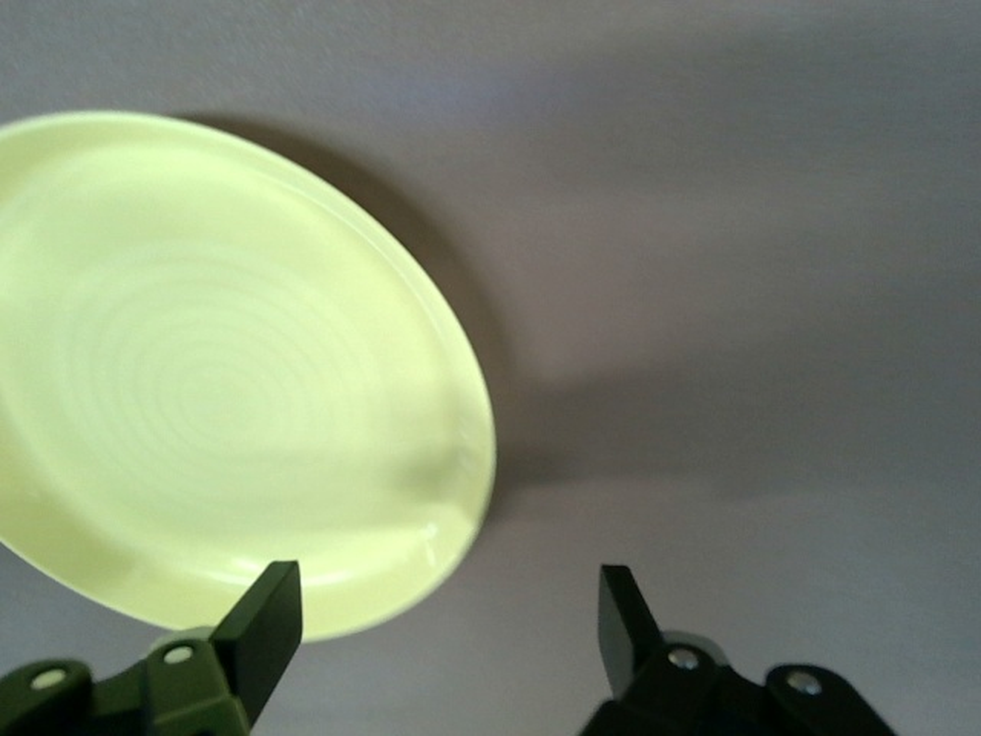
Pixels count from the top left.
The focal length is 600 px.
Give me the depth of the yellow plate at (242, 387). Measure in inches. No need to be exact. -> about 7 inches
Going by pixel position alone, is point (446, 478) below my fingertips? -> no
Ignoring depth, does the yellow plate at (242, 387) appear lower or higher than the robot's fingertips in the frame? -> higher
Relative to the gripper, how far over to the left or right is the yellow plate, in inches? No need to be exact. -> left: 3 inches
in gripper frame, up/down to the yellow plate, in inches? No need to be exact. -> up: 2 inches
